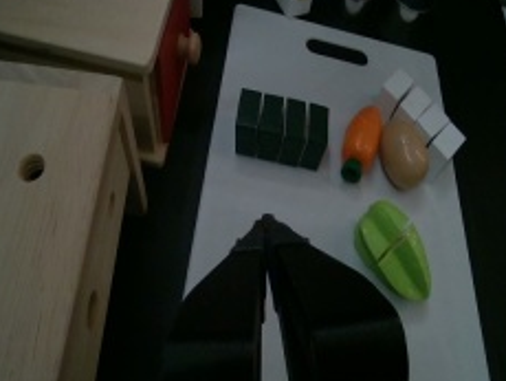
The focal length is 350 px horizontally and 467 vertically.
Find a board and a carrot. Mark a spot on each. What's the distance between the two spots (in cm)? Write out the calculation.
Board: pixel (306, 183), depth ≈ 33.7 cm
Carrot: pixel (361, 139), depth ≈ 32.6 cm
Offset across the image ≈ 6.0 cm
Depth offset = 33.7 - 32.6 = 1.1 cm
Distance = √(offset across the image² + depth offset²) = √(6.0² + 1.1²) = 6.1 cm
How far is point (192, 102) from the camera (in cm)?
35.9
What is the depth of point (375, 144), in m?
0.328
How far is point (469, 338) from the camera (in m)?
0.298
